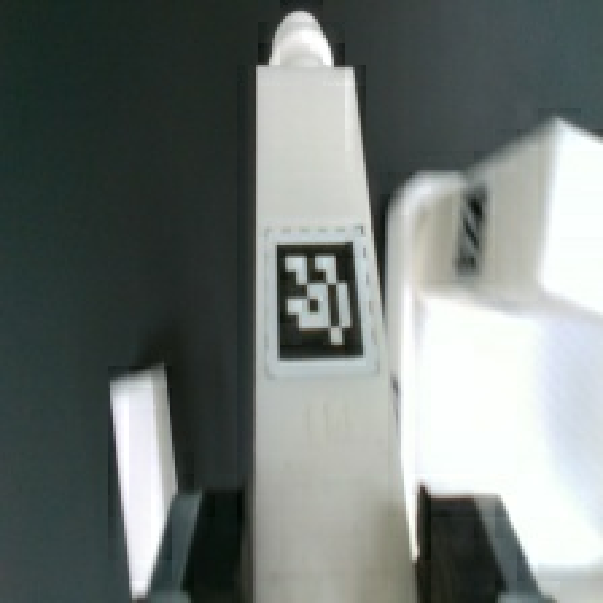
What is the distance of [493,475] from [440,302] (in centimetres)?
6.4

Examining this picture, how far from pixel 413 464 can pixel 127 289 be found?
0.558 ft

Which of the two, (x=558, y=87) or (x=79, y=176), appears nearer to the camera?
(x=79, y=176)

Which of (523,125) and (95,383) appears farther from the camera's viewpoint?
(523,125)

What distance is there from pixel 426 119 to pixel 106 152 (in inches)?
7.27

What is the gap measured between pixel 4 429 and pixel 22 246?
56mm

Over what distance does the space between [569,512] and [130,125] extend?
0.28 metres

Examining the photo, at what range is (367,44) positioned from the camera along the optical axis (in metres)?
0.25

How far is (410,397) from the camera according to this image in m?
0.25

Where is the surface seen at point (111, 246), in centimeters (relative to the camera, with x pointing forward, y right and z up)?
(23.6, -10.7, 1.6)

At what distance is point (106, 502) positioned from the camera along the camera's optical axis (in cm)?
23.0

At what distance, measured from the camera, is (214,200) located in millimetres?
241

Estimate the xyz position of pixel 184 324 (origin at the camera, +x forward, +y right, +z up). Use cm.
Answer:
(23.7, -6.8, -0.9)

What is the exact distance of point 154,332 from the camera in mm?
236

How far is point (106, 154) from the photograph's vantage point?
0.24 m

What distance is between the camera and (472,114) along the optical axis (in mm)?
257

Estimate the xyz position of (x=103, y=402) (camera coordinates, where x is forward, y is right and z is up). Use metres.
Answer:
(0.232, -0.110, -0.032)

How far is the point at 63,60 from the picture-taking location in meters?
0.24

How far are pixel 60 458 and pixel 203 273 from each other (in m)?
0.09

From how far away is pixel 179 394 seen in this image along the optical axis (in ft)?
0.77
